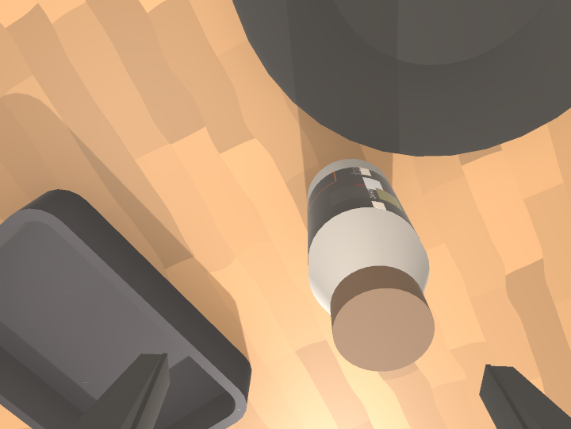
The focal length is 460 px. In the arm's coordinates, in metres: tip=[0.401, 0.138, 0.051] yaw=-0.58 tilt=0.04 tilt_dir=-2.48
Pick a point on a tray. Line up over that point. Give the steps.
Tray: at (98, 326)
Where the gripper would land: (319, 288)
Error right in the image ≈ -0.124 m
Error up in the image ≈ -0.083 m
Image right, in the arm's axes = (cos(yaw), sin(yaw)) = (cos(-0.58), sin(-0.58)) = (0.836, -0.548)
Image up, in the arm's axes = (-sin(yaw), cos(yaw)) = (0.548, 0.836)
Move = error right · image right + error up · image up = -0.124 · (0.836, -0.548) + (-0.083) · (0.548, 0.836) = (-0.149, -0.001) m
Goal = tip + move = (0.401, 0.138) + (-0.149, -0.001) = (0.252, 0.137) m
Length of the move = √((-0.149)² + (-0.001)²) = 0.149 m
Lined up already (within 0.02 m)? 0.149 ≥ 0.02, so no
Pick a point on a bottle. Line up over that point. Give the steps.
Bottle: at (367, 267)
Where the gripper would land: (319, 288)
Error right in the image ≈ 0.014 m
Error up in the image ≈ 0.015 m
Image right, in the arm's axes = (cos(yaw), sin(yaw)) = (cos(-0.58), sin(-0.58)) = (0.836, -0.548)
Image up, in the arm's axes = (-sin(yaw), cos(yaw)) = (0.548, 0.836)
Move = error right · image right + error up · image up = 0.014 · (0.836, -0.548) + 0.015 · (0.548, 0.836) = (0.020, 0.005) m
Goal = tip + move = (0.401, 0.138) + (0.020, 0.005) = (0.421, 0.143) m
Length of the move = √(0.020² + 0.005²) = 0.021 m
Lined up already (within 0.02 m)? 0.021 ≥ 0.02, so no
